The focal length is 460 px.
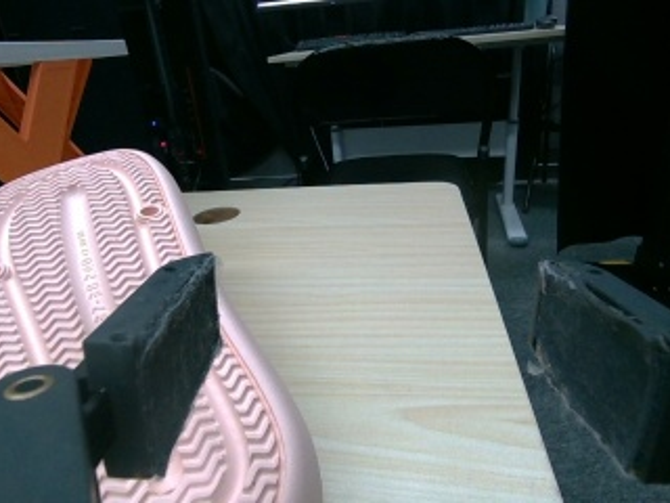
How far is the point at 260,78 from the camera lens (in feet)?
7.114

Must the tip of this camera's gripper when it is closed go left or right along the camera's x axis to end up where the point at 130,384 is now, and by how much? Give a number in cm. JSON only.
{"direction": "left", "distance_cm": 3.7}

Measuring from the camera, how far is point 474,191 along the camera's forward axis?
46.37 inches

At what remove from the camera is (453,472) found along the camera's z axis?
0.575 feet

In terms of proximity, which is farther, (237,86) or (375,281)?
(237,86)

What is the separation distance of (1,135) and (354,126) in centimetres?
185.3

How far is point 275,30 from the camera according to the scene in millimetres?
2132

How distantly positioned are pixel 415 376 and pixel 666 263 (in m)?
1.177

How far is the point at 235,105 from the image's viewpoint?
7.183ft

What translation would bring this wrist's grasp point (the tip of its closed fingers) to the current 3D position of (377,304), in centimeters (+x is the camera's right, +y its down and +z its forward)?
(1.9, 2.7, 17.6)

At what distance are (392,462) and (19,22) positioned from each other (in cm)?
186.0

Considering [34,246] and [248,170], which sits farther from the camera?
[248,170]

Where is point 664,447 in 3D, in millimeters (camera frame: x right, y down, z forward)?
(48, 29, 66)

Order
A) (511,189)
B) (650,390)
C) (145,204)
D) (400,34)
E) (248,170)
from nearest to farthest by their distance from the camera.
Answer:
1. (650,390)
2. (145,204)
3. (511,189)
4. (400,34)
5. (248,170)

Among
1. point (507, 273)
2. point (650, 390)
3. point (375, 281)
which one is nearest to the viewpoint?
point (650, 390)

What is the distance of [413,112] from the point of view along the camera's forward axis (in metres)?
0.951

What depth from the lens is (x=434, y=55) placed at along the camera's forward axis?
0.869 meters

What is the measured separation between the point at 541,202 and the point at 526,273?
68.5cm

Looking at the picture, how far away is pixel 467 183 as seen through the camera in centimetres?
117.1

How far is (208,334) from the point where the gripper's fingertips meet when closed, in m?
0.041

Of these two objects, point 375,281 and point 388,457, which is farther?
point 375,281

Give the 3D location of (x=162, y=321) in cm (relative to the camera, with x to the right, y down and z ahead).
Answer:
(-2.7, 1.1, 7.1)

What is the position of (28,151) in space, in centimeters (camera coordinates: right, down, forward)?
(-20.6, -6.7, 30.3)

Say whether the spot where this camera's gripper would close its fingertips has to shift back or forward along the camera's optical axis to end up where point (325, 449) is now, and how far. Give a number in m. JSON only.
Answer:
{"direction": "forward", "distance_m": 0.078}

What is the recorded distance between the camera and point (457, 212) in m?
0.414

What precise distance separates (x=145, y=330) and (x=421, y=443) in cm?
15.3

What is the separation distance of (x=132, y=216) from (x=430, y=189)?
329 mm
